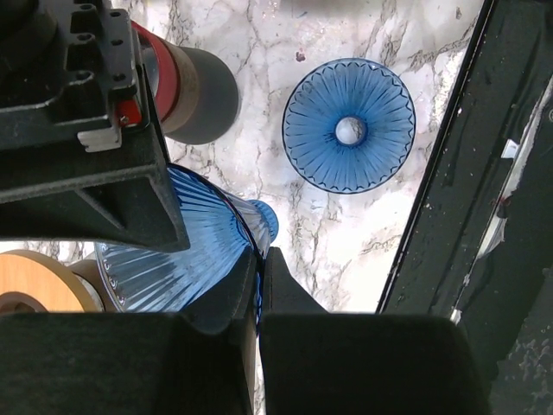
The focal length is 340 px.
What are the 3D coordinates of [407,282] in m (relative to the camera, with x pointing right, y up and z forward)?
(0.128, -0.070, 0.337)

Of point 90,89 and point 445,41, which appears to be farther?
point 445,41

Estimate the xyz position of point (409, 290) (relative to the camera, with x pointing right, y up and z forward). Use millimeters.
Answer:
(130, -78, 338)

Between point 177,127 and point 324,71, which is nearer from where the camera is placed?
point 324,71

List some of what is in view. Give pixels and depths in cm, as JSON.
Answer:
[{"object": "held dripper", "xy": [199, 251], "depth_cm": 18.0}]

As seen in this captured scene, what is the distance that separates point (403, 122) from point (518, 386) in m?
0.29

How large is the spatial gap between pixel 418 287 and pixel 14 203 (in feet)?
1.07

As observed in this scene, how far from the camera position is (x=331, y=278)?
353 mm

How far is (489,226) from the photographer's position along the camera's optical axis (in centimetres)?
31.0

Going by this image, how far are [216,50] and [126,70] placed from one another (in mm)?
266

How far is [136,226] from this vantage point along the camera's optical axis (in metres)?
0.14

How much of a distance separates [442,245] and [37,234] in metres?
0.32

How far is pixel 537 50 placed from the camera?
0.28 metres

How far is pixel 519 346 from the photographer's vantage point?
1.066ft

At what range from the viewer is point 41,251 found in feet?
1.38

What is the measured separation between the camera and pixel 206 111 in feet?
0.94

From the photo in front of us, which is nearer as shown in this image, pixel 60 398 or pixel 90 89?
pixel 60 398

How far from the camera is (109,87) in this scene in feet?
0.29
